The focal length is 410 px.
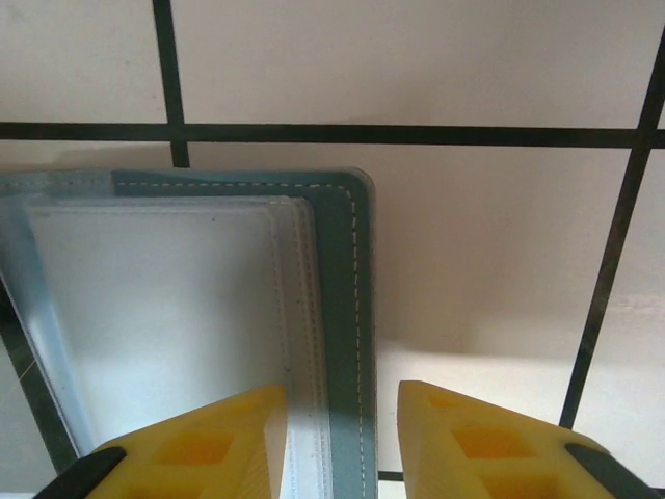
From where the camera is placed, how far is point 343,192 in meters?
0.084

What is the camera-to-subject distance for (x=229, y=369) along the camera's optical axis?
9.7 cm

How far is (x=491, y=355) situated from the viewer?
0.106 m

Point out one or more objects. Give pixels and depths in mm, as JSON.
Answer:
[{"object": "pale card", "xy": [166, 312], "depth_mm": 93}]

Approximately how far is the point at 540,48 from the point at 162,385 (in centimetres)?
11.2

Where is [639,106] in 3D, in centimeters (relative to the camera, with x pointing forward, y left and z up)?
(8.2, -6.2, 3.0)

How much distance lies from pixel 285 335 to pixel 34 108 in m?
0.076

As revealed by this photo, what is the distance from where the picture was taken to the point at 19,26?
0.085m

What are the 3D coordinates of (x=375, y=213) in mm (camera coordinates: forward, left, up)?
(94, -10, 9)

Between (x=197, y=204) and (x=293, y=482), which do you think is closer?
(x=197, y=204)

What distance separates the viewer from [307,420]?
0.333 ft

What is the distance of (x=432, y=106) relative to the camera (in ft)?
0.279

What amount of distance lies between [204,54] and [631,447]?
0.149m

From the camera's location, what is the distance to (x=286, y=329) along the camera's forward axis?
3.60 inches

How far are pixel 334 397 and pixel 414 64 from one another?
0.076m

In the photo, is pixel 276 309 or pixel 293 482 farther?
pixel 293 482

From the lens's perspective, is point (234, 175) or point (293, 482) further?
point (293, 482)

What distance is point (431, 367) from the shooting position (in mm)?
109
